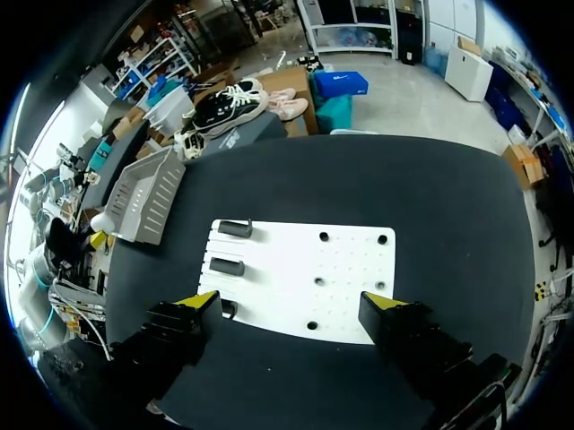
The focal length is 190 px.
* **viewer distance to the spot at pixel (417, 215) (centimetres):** 23.9
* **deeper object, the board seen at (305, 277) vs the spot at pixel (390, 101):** spot at pixel (390, 101)
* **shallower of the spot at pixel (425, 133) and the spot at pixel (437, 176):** spot at pixel (437, 176)
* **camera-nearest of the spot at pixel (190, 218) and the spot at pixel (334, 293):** spot at pixel (334, 293)
